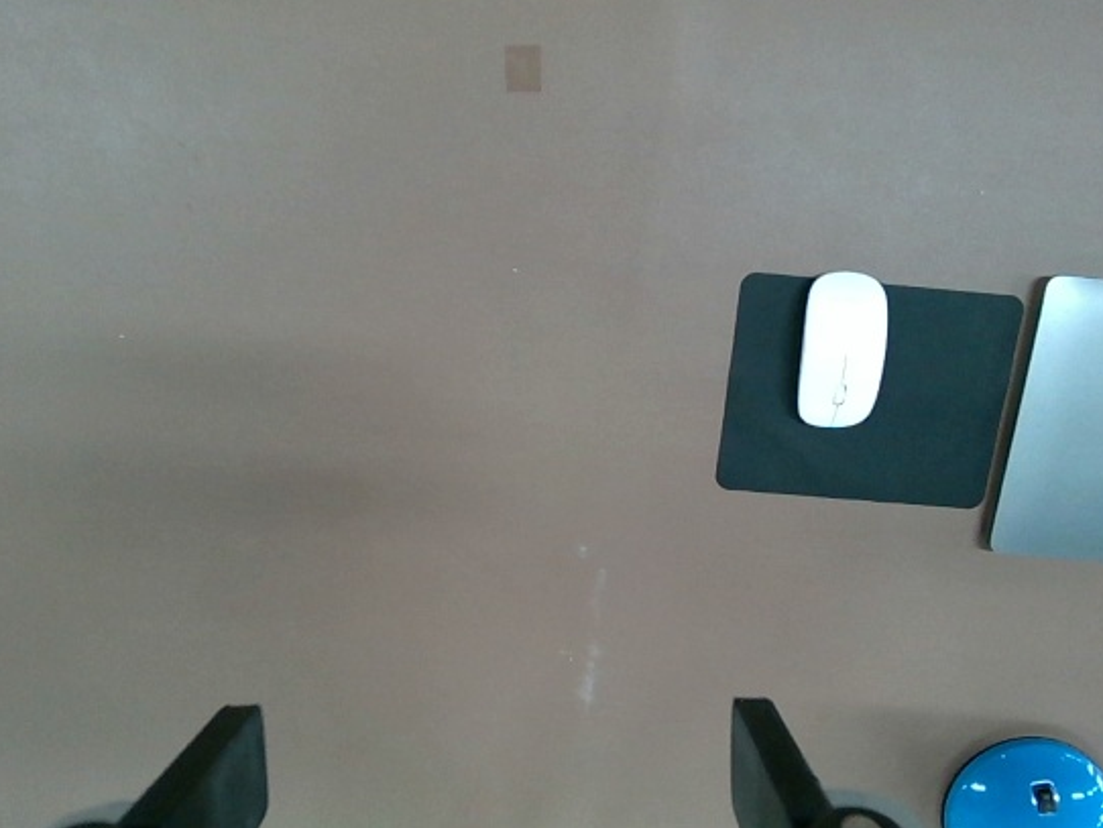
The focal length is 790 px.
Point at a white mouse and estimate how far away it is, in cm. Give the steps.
Position in the image: (845, 326)
Edges: (837, 426), (850, 274)
Size in the image = √((850 − 837)² + (426 − 274)²) = 153 px
True size ≈ 10.8 cm
Distance from the camera = focal length × true size ÷ size in the image = 790 × 10.8 ÷ 153 = 55.8 cm
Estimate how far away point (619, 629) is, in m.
0.63
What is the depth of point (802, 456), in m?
0.59
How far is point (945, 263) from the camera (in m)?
0.56
